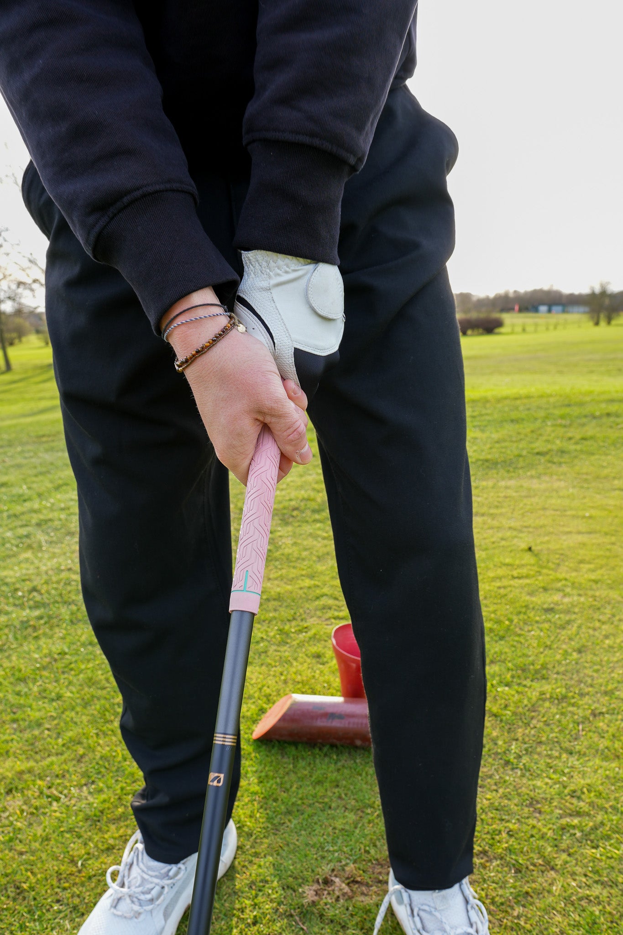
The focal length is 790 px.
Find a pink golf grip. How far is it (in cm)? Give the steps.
Pixel: (255, 524)
Edges: (244, 609), (266, 425)
Size in pixels = √((266 − 244)² + (609 − 425)²) = 185 px
Real size ≈ 14.1 cm
Depth = focal length × real size ÷ size in pixels = 790 × 14.1 ÷ 185 = 60.2 cm
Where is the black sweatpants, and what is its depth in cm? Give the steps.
Pixel: (366, 503)
Edges: (243, 183), (405, 885)
Size in pixels = √((405 − 243)² + (885 − 183)²) = 720 px
Real size ≈ 66.5 cm
Depth = focal length × real size ÷ size in pixels = 790 × 66.5 ÷ 720 = 73.0 cm
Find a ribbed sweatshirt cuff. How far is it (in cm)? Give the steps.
Pixel: (163, 252)
Edges: (114, 217), (228, 297)
Size in pixels = √((228 − 114)² + (297 − 217)²) = 139 px
Real size ≈ 10.4 cm
Depth = focal length × real size ÷ size in pixels = 790 × 10.4 ÷ 139 = 59.1 cm
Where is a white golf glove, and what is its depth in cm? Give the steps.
Pixel: (293, 313)
Edges: (264, 249), (319, 379)
Size in pixels = √((319 − 264)² + (379 − 249)²) = 141 px
Real size ≈ 11.4 cm
Depth = focal length × real size ÷ size in pixels = 790 × 11.4 ÷ 141 = 63.9 cm
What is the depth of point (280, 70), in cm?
58.4
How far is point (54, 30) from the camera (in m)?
0.58
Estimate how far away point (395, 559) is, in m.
0.71
